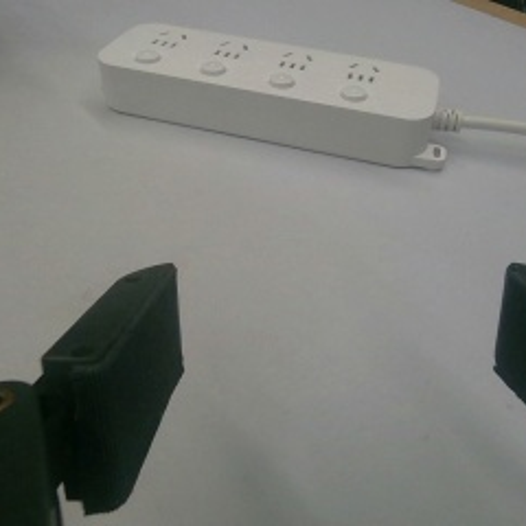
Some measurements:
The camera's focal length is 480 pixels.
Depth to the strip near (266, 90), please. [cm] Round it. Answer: 26 centimeters
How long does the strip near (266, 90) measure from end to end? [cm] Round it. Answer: 19 centimeters
